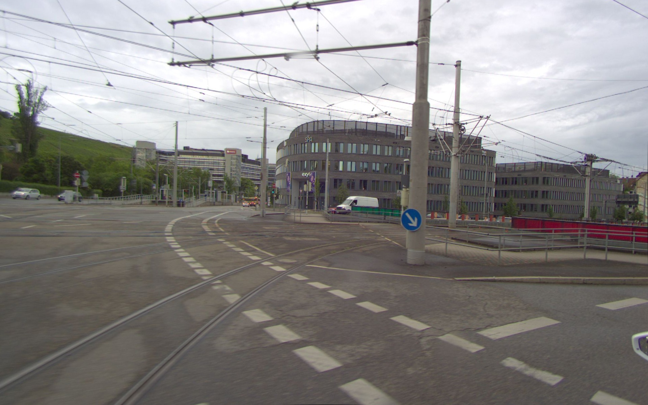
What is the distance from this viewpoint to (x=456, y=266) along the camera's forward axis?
774 cm

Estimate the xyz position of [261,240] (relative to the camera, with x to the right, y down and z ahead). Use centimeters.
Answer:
(-189, 100, 960)

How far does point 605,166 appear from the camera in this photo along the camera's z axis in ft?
108

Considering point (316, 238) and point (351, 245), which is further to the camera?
point (316, 238)

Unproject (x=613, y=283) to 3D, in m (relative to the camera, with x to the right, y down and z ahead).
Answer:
(6.00, 1.58, 6.95)

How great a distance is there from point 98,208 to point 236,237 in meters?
11.1

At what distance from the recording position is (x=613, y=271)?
837 cm

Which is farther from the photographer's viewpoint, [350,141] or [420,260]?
[350,141]

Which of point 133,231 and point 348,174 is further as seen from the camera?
point 348,174

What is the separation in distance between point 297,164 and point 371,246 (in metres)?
63.5

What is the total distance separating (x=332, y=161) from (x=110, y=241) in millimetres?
63802

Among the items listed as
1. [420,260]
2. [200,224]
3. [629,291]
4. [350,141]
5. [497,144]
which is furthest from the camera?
[350,141]

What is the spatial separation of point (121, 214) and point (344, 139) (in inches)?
2293

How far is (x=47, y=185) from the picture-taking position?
5969cm

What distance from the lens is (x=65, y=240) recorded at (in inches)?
253

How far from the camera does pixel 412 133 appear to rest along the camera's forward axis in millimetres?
12451

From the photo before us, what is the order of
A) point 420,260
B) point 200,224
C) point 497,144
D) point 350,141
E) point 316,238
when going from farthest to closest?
point 350,141
point 497,144
point 200,224
point 316,238
point 420,260

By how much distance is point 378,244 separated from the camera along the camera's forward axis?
1136cm

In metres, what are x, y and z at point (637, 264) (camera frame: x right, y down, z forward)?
(9.71, 1.80, 10.39)

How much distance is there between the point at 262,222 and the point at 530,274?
42.9ft

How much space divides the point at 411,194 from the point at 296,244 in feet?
17.4

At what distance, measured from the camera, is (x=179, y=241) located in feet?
25.7

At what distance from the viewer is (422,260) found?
8492 mm
